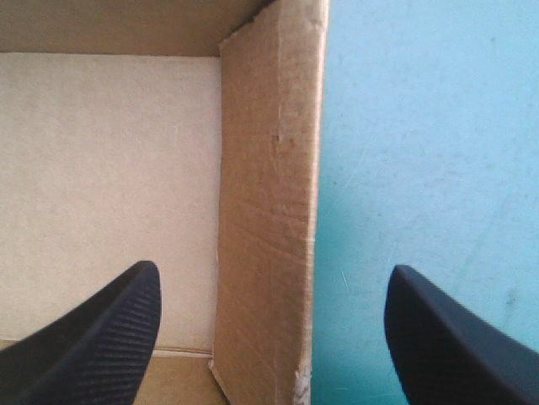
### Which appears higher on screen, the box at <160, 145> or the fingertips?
the box at <160, 145>

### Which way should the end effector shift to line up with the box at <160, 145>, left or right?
left

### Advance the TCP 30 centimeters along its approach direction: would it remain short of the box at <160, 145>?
nope

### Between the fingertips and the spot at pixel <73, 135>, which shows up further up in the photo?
the spot at pixel <73, 135>

